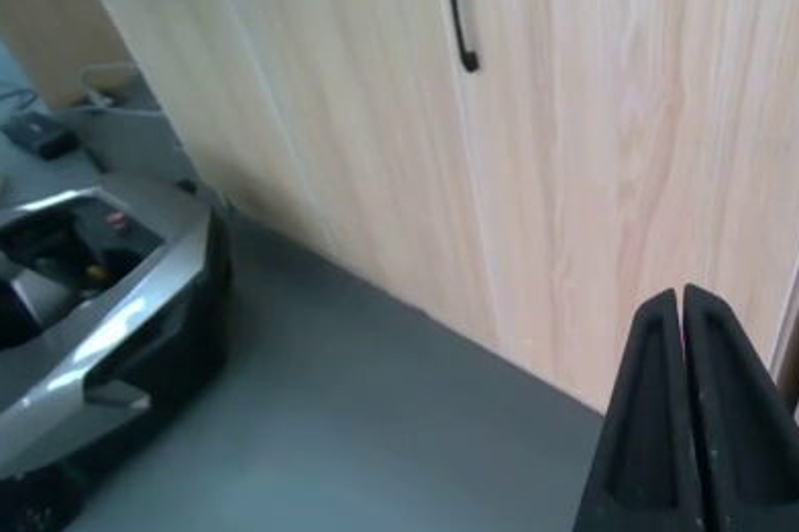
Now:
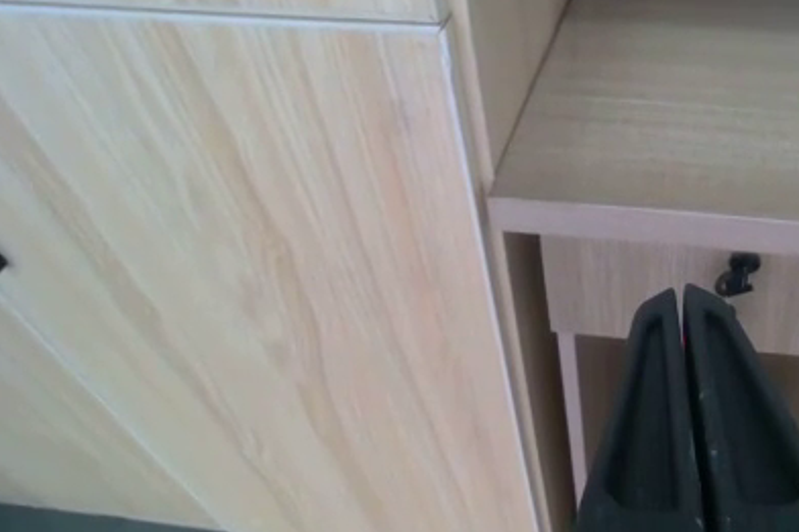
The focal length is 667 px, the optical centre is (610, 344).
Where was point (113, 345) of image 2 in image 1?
[509, 153]
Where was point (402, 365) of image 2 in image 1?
[716, 228]
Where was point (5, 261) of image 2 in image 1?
[477, 65]
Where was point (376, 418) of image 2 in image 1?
[669, 273]
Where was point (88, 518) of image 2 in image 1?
[402, 305]
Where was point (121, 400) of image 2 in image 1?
[488, 203]
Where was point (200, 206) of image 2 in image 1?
[635, 50]
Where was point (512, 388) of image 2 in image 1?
[797, 276]
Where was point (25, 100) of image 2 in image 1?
out of view
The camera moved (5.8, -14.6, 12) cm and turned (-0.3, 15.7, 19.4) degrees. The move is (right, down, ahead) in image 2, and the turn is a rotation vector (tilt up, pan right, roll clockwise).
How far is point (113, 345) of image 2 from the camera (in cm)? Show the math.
Match in image 1: (509, 153)
Lens distortion: small
Corrected for the turn = (509, 153) rotated by (0.3, -15.7, -19.4) degrees = (245, 212)
Disparity in y = 212 − 345 = -133 px
Pixels from centre = 212 − 344 = -132 px
Depth = (focal length × move down − pixels from centre × move ahead) ÷ disparity = (667 × (-14.6) − (-132) × 12) ÷ (-133) = (-9738.2 − (-1584)) ÷ (-133) = -8154.2 ÷ (-133) = 61.3 cm
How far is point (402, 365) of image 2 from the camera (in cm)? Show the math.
Match in image 1: (716, 228)
Lens distortion: small
Corrected for the turn = (716, 228) rotated by (0.3, -15.7, -19.4) degrees = (490, 226)
Disparity in y = 226 − 365 = -139 px
Pixels from centre = 226 − 344 = -118 px
Depth = (focal length × move down − pixels from centre × move ahead) ÷ disparity = (667 × (-14.6) − (-118) × 12) ÷ (-139) = (-9738.2 − (-1416)) ÷ (-139) = -8322.2 ÷ (-139) = 59.9 cm
